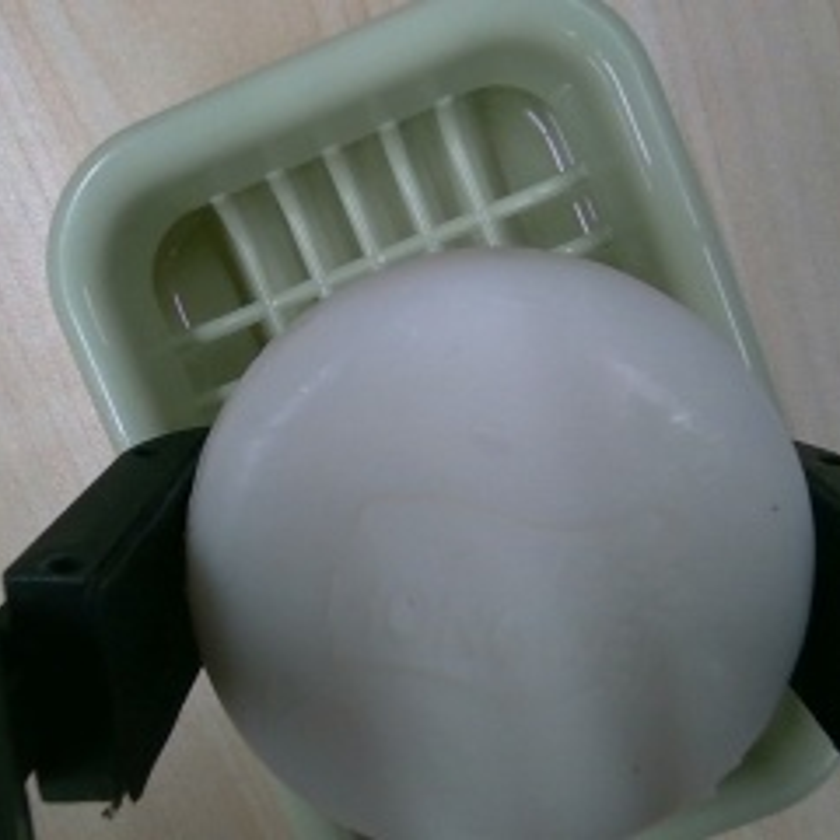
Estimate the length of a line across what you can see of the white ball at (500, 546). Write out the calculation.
Physical span: about 6.0 cm
Endpoints: (190, 546), (810, 546)
Span in pixels = 810 - 190 = 620 px
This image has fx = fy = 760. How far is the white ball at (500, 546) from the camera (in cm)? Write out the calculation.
Distance from the camera = focal length * physical span / span in pixels = 760 * 6.0 / 620 = 7.4 cm
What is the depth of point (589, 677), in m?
0.069
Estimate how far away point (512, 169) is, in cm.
10.8
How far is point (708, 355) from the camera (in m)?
0.070
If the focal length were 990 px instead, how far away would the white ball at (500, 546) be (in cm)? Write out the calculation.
Distance from the camera = focal length * physical span / span in pixels = 990 * 6.0 / 620 = 9.6 cm
